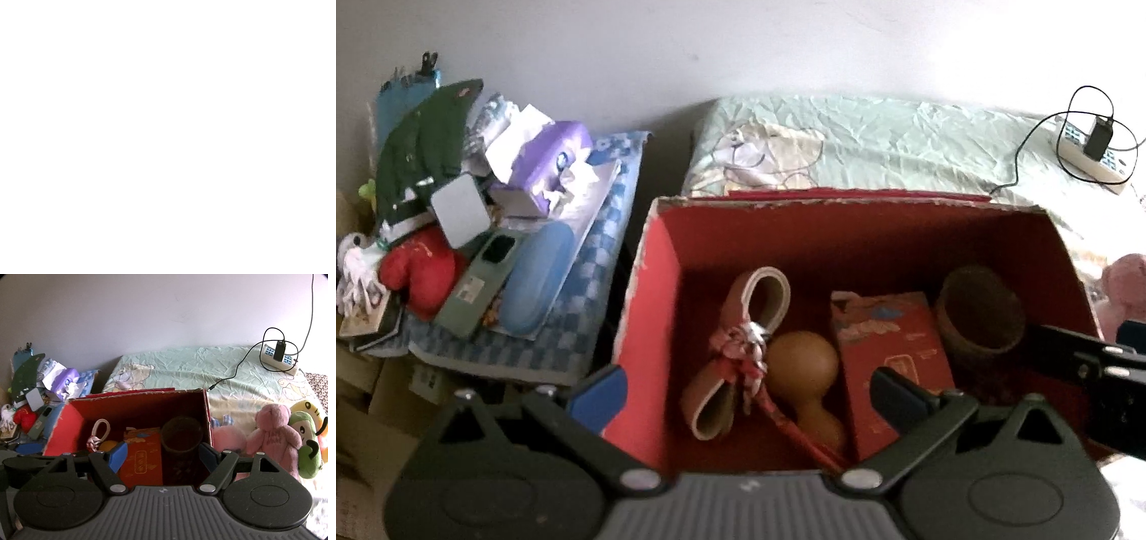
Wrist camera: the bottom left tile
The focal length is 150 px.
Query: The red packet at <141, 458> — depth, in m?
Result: Roughly 0.280 metres from the viewpoint.
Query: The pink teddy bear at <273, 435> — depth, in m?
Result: Roughly 0.206 metres from the viewpoint.
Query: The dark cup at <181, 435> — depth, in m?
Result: Roughly 0.312 metres from the viewpoint.
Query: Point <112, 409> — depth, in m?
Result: Roughly 0.314 metres from the viewpoint.
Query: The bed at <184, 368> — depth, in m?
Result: Roughly 0.526 metres from the viewpoint.
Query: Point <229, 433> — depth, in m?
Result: Roughly 0.264 metres from the viewpoint.
